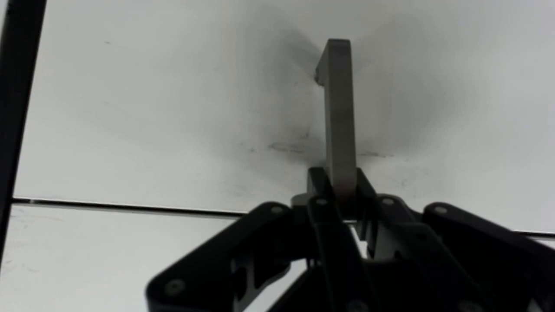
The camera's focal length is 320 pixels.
Depth of the grey metal handle located at 340,104 from the viewer? (Unit: millimetres) Digits only.
Answer:
154
From the camera's point of view, is the spot at 298,99 more than 460 millimetres away? Reply YES or NO.
Answer:
NO
how far away is the spot at 495,206 from the camera in this shot
(Unit: millimetres) Digits only.
Answer:
193
Is the spot at 456,220 or the spot at 169,128 the nearer one?
Answer:
spot at 456,220
i need the depth for the spot at 508,63
(Unit: millimetres) Digits only.
Answer:
204
depth of the spot at 451,175
(Unit: millimetres) Digits only.
Answer:
192
